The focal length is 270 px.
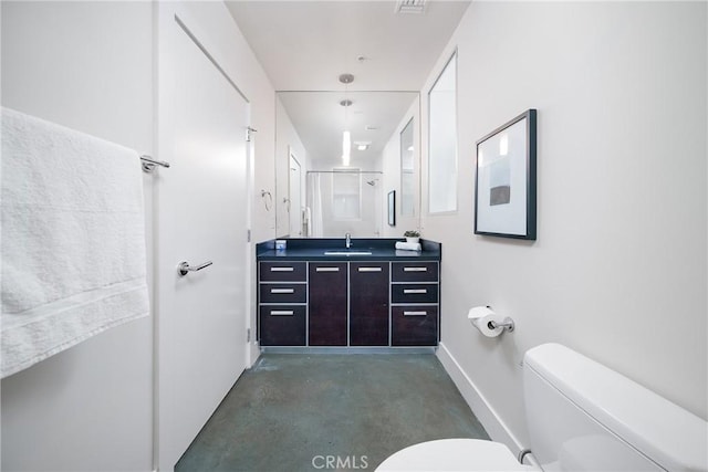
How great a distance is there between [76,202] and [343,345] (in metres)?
2.03

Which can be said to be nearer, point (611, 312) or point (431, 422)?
point (611, 312)

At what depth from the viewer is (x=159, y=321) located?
3.59 feet

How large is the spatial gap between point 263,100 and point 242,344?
2.03 metres

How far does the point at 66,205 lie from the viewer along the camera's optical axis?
63 centimetres

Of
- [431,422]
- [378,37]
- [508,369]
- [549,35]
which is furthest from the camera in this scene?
[378,37]

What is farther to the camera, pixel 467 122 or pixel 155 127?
pixel 467 122

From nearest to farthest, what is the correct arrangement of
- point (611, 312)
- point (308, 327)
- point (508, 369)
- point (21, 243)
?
point (21, 243)
point (611, 312)
point (508, 369)
point (308, 327)

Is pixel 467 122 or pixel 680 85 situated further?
pixel 467 122

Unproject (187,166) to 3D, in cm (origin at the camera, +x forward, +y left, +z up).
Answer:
(127, 78, 33)

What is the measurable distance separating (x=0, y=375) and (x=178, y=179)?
88cm

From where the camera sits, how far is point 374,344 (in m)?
2.31

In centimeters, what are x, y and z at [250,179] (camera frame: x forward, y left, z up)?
(205, 78, 43)

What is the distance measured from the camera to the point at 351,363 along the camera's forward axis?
219 centimetres

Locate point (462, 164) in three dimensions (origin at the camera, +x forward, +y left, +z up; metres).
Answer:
(1.80, -0.72, 0.48)

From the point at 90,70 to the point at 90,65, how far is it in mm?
14

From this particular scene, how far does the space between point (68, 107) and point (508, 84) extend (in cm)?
167

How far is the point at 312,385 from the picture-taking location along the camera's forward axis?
74.7 inches

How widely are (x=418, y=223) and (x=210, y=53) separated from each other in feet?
6.95

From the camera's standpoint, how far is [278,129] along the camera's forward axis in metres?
2.72

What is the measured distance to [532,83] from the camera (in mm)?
1104

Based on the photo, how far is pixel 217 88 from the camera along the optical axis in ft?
5.09

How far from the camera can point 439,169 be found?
228 centimetres
